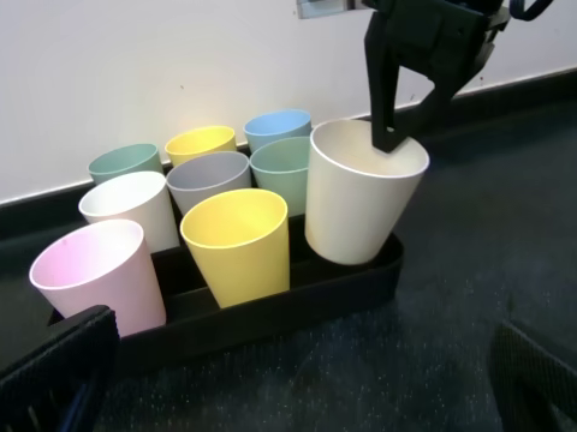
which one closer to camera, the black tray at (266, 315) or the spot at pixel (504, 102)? black tray at (266, 315)
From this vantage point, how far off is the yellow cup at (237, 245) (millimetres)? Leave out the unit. 243
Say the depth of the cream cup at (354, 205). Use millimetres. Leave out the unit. 240
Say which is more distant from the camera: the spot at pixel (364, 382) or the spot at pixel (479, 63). spot at pixel (364, 382)
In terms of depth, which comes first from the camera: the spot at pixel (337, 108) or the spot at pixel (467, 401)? spot at pixel (467, 401)
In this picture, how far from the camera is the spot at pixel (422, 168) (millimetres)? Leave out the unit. 237
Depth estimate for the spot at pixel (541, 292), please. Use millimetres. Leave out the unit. 288
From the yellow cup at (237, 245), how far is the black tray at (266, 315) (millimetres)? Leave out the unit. 65
